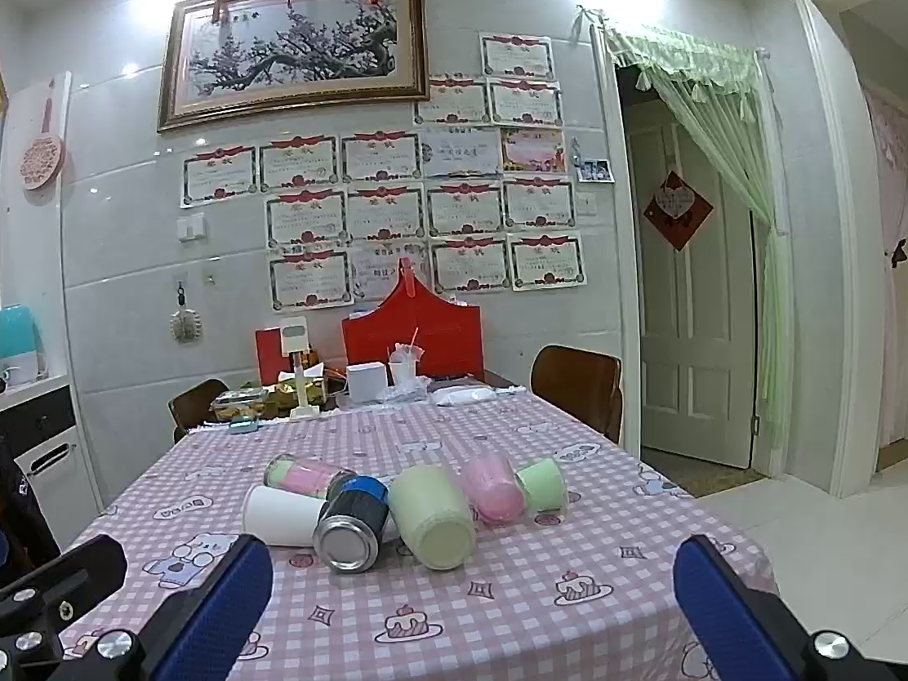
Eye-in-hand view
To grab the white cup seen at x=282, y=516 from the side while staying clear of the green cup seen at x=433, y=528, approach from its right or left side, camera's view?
Left.
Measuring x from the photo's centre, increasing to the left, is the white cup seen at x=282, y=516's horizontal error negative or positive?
Positive.
